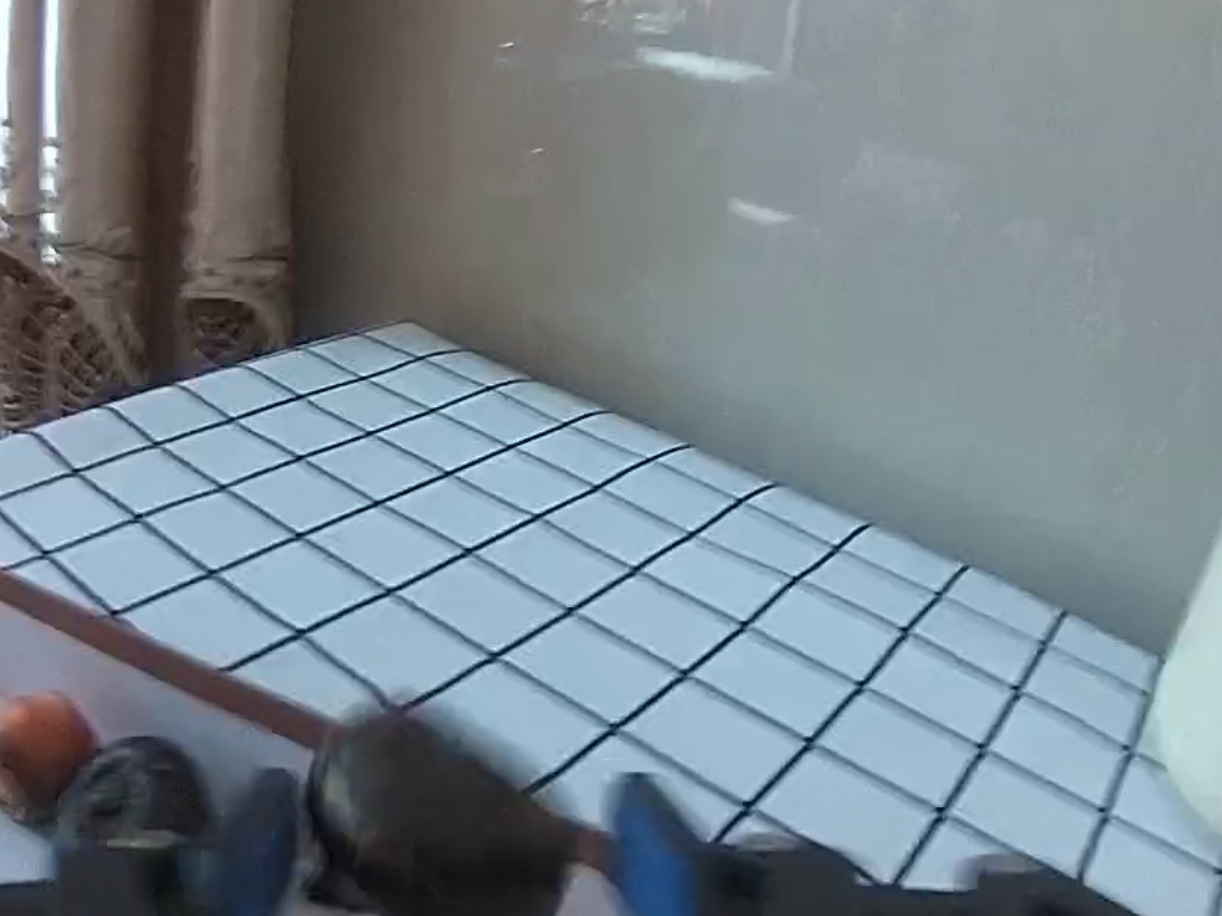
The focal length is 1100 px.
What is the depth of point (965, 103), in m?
0.391
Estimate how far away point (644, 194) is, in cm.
50.8
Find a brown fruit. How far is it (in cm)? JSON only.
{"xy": [30, 737], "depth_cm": 25.0}
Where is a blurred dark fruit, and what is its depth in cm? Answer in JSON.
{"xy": [436, 849], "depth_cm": 12.4}
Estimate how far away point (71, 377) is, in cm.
62.3
